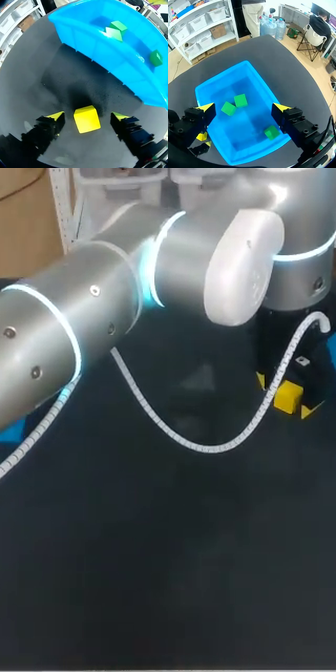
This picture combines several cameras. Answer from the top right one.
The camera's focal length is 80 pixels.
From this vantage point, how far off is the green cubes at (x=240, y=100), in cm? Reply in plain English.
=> From the viewpoint of this photo, the green cubes at (x=240, y=100) is 19.5 cm away.
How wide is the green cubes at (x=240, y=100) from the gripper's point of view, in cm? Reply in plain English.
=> The width across the green cubes at (x=240, y=100) works out to 3.1 cm.
